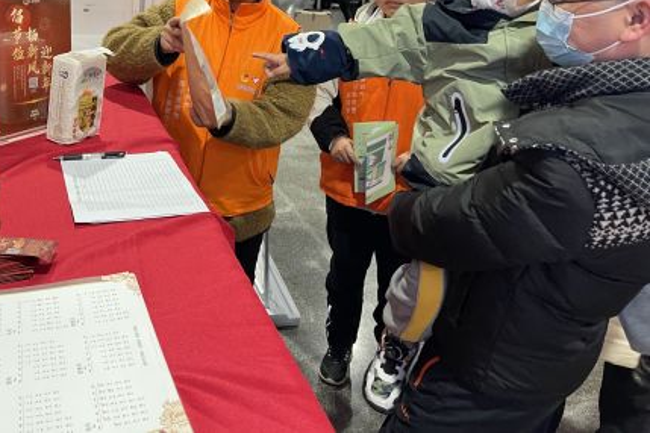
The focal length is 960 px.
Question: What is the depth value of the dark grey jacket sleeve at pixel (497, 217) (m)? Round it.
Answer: It's 1.7 m away.

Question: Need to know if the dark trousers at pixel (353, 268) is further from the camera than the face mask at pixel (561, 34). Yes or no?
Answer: Yes

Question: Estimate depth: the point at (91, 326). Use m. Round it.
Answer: Roughly 1.6 m from the viewpoint.

